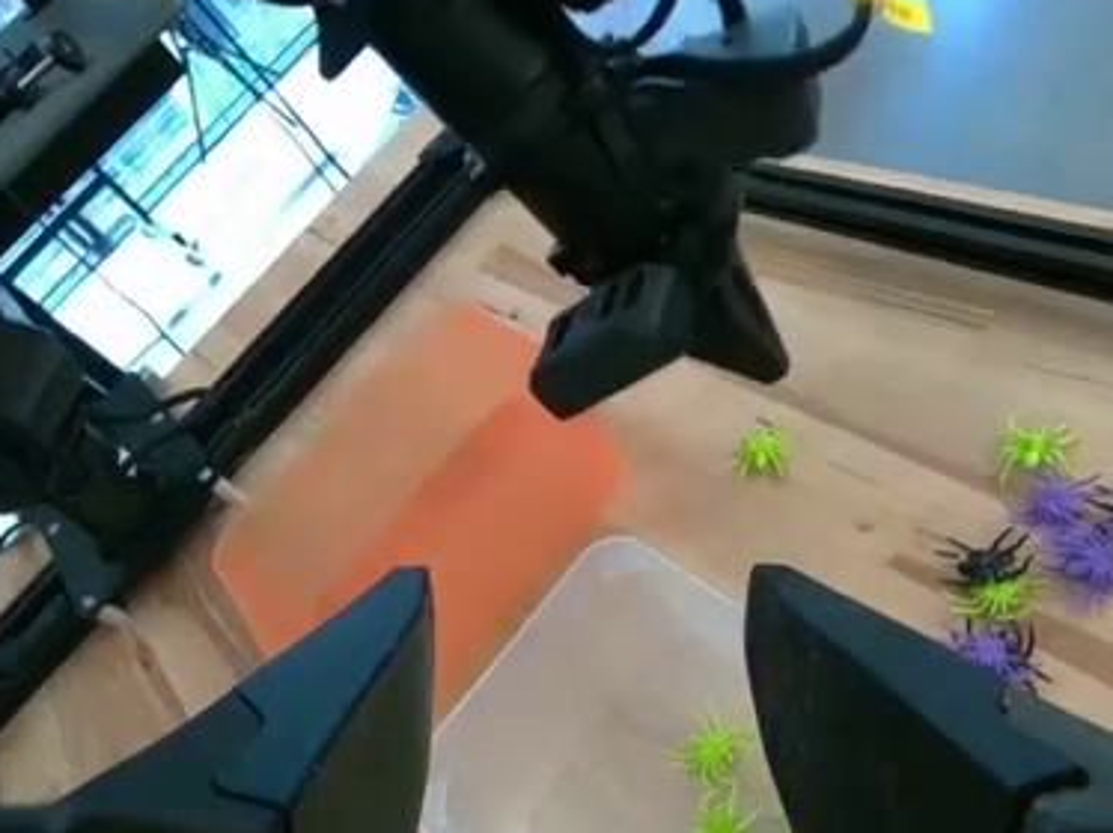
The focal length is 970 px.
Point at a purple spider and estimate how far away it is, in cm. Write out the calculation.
Pixel: (1099, 563)
Edge pixels: (1078, 528), (1112, 594)
Span in the image = √((1112 - 1078)² + (594 - 528)²) = 74 px
Real span ≈ 2.5 cm
Depth = focal length · real span / span in the image = 970 · 2.5 / 74 = 32.8 cm
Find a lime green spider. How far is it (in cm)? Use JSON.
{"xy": [763, 459], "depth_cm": 42.5}
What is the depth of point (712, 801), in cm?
34.9
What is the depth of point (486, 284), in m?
0.62
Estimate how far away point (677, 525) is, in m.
0.43
